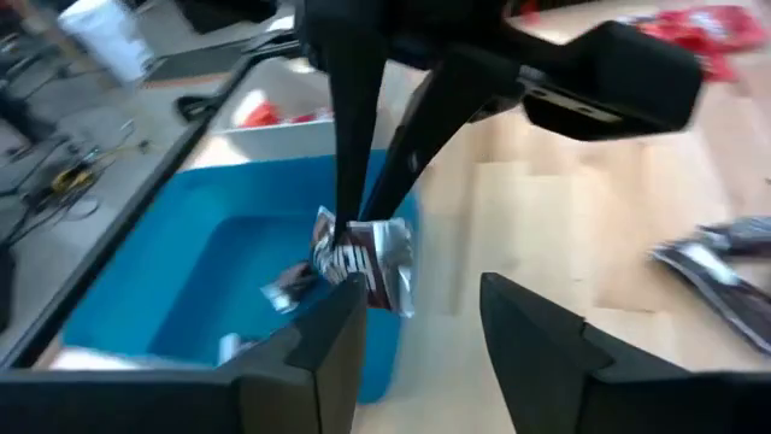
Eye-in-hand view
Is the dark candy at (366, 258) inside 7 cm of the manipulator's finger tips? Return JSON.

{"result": true}

